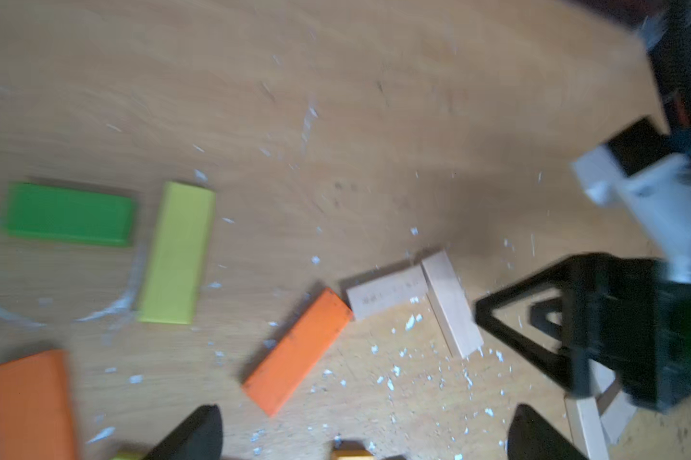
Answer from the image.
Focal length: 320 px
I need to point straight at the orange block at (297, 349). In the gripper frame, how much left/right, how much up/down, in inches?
left by 1.7 in; down by 3.4 in
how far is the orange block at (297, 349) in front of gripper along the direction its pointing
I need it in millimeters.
approximately 115 mm
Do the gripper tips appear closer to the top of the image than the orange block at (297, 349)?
no
